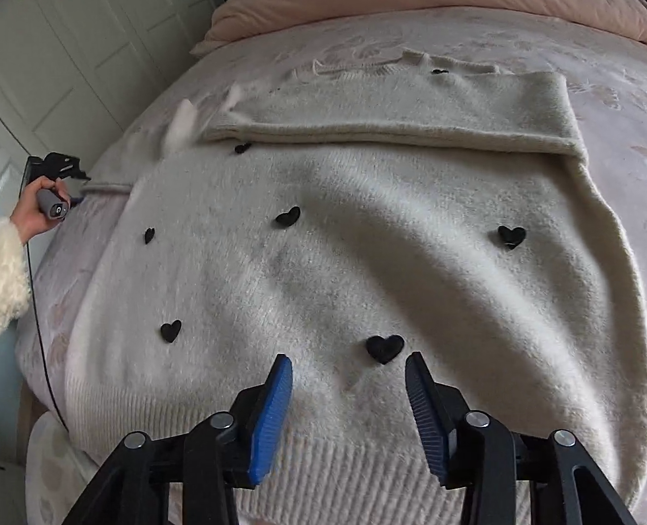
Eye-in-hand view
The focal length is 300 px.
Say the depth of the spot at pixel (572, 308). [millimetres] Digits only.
139
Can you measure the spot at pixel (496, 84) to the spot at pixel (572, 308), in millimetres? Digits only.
276
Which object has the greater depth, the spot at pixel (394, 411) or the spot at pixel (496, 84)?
spot at pixel (496, 84)
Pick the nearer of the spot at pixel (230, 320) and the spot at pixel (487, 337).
spot at pixel (487, 337)
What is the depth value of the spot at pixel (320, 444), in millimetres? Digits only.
143
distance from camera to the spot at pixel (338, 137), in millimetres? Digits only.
269
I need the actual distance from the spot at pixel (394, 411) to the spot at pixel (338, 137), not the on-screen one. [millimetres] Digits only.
233
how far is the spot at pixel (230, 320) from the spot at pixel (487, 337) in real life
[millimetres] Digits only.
159
